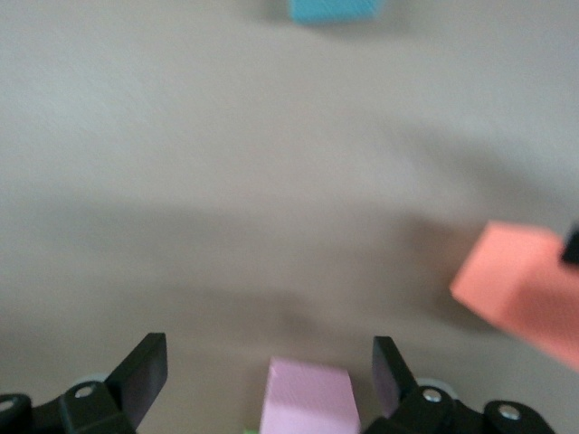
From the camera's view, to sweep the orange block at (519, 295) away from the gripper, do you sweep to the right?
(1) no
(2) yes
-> 2
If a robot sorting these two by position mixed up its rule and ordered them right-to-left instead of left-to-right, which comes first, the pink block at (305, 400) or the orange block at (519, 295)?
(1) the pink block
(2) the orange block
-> 2
